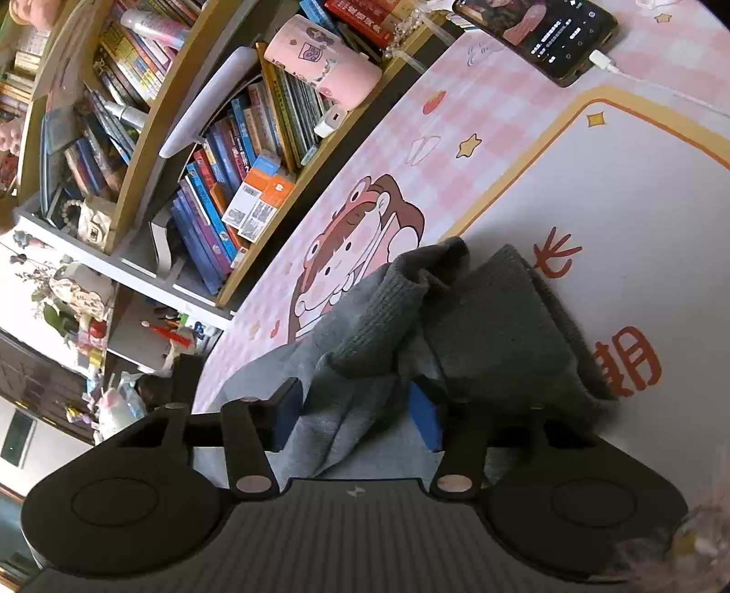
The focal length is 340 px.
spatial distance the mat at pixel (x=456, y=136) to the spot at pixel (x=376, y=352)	0.211 metres
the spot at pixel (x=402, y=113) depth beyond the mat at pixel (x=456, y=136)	0.138 metres
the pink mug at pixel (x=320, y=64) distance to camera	0.389 metres
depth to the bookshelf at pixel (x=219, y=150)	0.540 metres
